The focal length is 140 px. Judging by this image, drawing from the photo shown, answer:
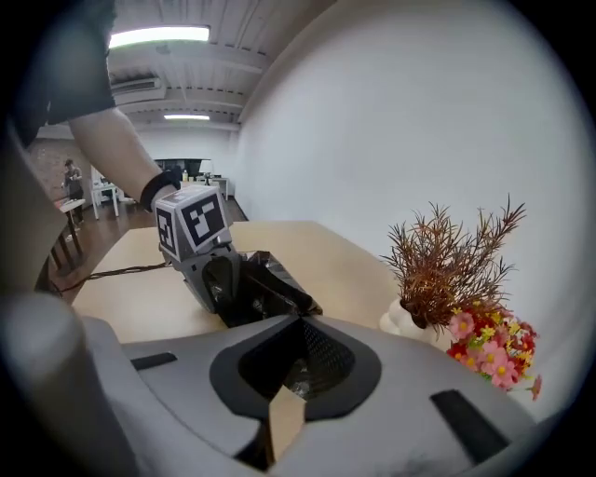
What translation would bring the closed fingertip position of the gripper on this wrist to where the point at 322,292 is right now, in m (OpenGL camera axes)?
(0.065, -0.086, -0.241)

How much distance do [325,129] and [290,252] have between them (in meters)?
0.831

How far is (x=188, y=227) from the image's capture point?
13.3 cm

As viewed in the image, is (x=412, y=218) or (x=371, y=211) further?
(x=371, y=211)

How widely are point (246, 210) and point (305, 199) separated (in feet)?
6.256

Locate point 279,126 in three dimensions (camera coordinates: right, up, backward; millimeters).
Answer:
(-223, 1218, -1271)

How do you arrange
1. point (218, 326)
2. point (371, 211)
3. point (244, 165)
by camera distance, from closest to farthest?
point (218, 326) < point (371, 211) < point (244, 165)

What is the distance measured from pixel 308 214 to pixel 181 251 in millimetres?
932

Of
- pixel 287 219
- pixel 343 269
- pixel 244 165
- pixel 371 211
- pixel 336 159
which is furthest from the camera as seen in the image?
pixel 244 165

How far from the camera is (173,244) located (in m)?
0.131

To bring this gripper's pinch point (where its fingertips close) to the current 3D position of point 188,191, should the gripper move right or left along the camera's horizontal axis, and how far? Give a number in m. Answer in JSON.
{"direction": "left", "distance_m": 0.137}

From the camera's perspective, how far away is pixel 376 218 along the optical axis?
1.952 feet

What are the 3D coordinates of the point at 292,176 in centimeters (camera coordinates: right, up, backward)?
(-6.6, 54.0, -115.5)

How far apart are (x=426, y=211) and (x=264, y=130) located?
2.091 m

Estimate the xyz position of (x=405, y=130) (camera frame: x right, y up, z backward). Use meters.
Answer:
(0.434, 0.445, -0.410)

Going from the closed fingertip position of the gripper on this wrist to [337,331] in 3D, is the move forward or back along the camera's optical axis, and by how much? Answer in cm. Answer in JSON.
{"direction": "back", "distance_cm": 3.0}

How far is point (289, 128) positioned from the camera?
1127 millimetres

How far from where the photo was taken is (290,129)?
3.659 feet

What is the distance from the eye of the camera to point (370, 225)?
24.70 inches

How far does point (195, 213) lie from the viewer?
139 millimetres

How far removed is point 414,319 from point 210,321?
373mm

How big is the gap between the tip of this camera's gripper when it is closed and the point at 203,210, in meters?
0.147

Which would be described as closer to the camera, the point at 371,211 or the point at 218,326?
the point at 218,326

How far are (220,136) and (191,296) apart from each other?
16.052 feet

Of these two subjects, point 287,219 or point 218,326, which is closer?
point 218,326

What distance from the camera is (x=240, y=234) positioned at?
1.852ft

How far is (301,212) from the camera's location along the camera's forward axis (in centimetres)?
109.7
